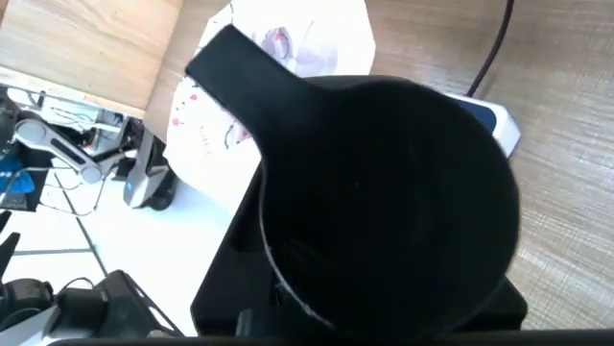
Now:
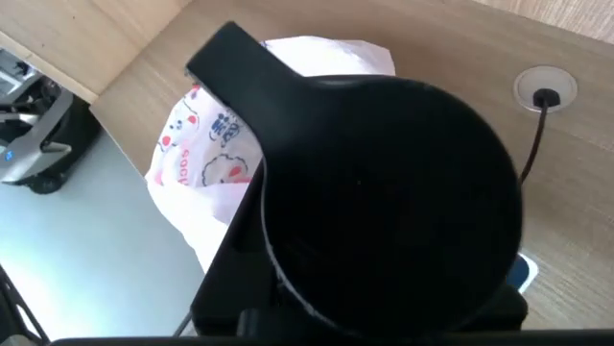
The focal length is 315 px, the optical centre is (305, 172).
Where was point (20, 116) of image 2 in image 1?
[126, 154]
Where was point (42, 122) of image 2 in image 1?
[141, 153]
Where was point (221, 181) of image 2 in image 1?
[237, 142]
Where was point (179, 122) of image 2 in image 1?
[183, 103]
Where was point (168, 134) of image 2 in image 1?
[176, 115]
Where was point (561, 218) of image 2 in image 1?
[571, 52]
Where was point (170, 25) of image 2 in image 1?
[176, 27]
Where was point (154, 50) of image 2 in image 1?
[171, 55]
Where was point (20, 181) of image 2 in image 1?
[142, 204]
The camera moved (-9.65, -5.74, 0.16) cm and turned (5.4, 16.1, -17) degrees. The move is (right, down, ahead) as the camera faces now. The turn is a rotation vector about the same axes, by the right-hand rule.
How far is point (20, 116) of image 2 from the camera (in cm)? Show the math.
Match in image 1: (126, 154)
Lens distortion: small
With the camera's turn undone = (126, 154) rotated by (-5.4, -16.1, 17) degrees = (0, 104)
Shift in x = 0 − 20 = -20 px
Pixels from centre = 0 − 305 = -305 px
Depth = (focal length × move right − pixels from centre × move ahead) ÷ shift = (315 × (-9.65) − (-305) × 0.16) ÷ (-20) = (-3039.75 − (-48.8)) ÷ (-20) = -2990.95 ÷ (-20) = 149.5 cm
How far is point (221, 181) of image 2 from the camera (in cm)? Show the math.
Match in image 1: (237, 142)
Lens distortion: small
With the camera's turn undone = (237, 142) rotated by (-5.4, -16.1, 17) degrees = (147, 136)
Shift in x = 147 − 221 = -74 px
Pixels from centre = 147 − 305 = -158 px
Depth = (focal length × move right − pixels from centre × move ahead) ÷ shift = (315 × (-9.65) − (-158) × 0.16) ÷ (-74) = (-3039.75 − (-25.28)) ÷ (-74) = -3014.47 ÷ (-74) = 40.7 cm
